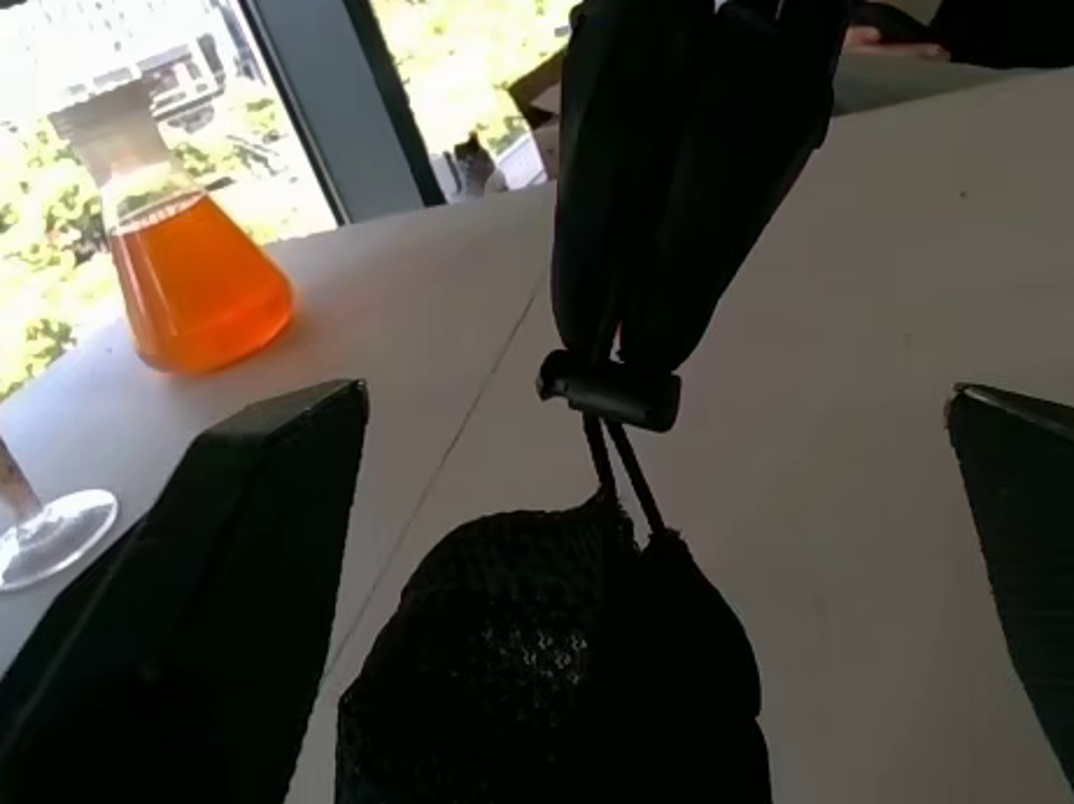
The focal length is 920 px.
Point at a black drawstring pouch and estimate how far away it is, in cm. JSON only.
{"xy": [550, 732], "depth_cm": 8.8}
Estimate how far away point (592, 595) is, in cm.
9.6
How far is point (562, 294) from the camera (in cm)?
11.5
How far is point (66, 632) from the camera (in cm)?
6.1
